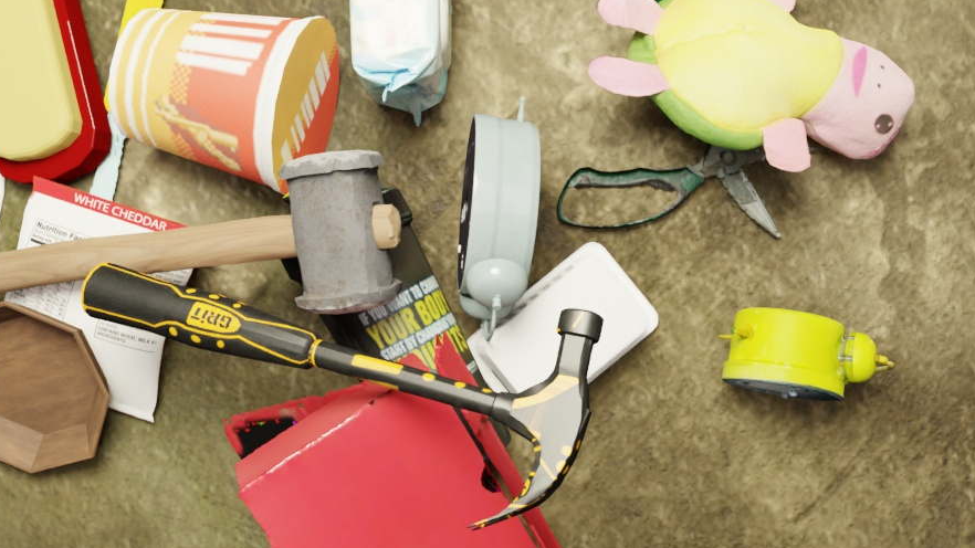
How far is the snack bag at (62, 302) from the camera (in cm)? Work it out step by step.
Edge pixels: (158, 215), (109, 407)
Real size ~ 14.0 cm
Size in pixels = sqrt((158 - 109)**2 + (407 - 215)**2) = 198 px
Focal length ~ 1010 px
Depth = focal length * real size / size in pixels = 1010 * 14.0 / 198 = 71.4 cm
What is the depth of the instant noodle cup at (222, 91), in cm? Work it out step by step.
Edge pixels: (106, 101), (337, 101)
Real size ~ 16.1 cm
Size in pixels = 337 - 106 = 231 px
Depth = focal length * real size / size in pixels = 1010 * 16.1 / 231 = 70.4 cm
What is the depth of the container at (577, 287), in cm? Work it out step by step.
Edge pixels: (493, 390), (630, 277)
Real size ~ 12.6 cm
Size in pixels = sqrt((630 - 493)**2 + (390 - 277)**2) = 178 px
Depth = focal length * real size / size in pixels = 1010 * 12.6 / 178 = 71.5 cm
